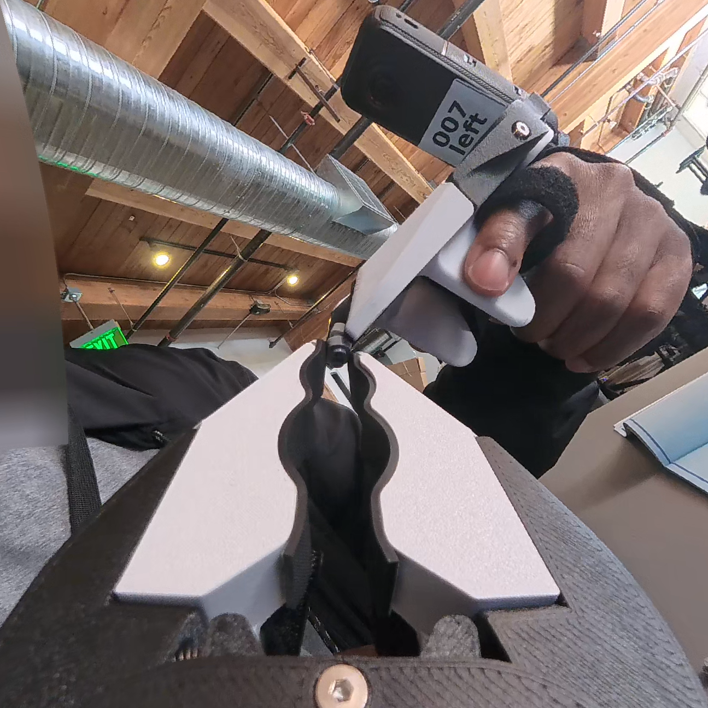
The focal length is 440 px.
What distance separates the spot at pixel (247, 104) from the camera? A rough figure will do. Reply in plain English.

11 ft, roughly.

What's the distance to the spot at pixel (701, 432) from the camera position? A rough figure will do. Reply in plain English.

About 1 ft from the camera.

Ranking the spot at pixel (344, 210) and the spot at pixel (487, 80) by distance from the camera, which comes out farther? Reply in plain English.

That's the spot at pixel (344, 210).

the spot at pixel (285, 403) further than 0.8 ft from cam
Write 1 for yes and 0 for no.

0

depth of the spot at pixel (118, 337)
A rough figure will do. Reply in plain English.

About 11 ft.

